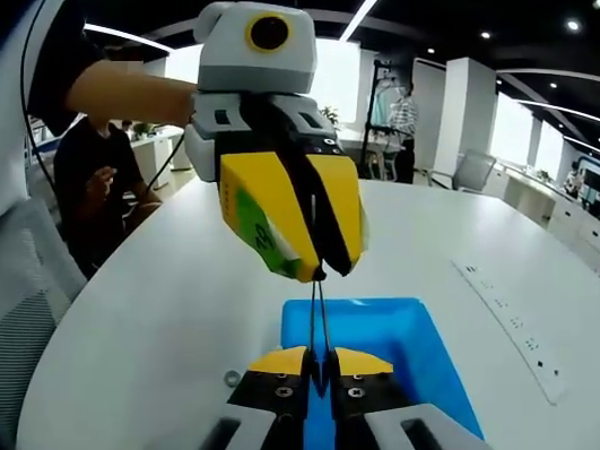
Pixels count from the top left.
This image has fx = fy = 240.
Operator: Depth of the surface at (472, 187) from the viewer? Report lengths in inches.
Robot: 69.8 in.
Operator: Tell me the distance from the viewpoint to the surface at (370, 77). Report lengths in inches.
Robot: 140.3 in.
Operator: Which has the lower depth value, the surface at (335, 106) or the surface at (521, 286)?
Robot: The surface at (521, 286).
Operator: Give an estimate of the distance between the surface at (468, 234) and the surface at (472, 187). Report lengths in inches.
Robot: 73.5 in.
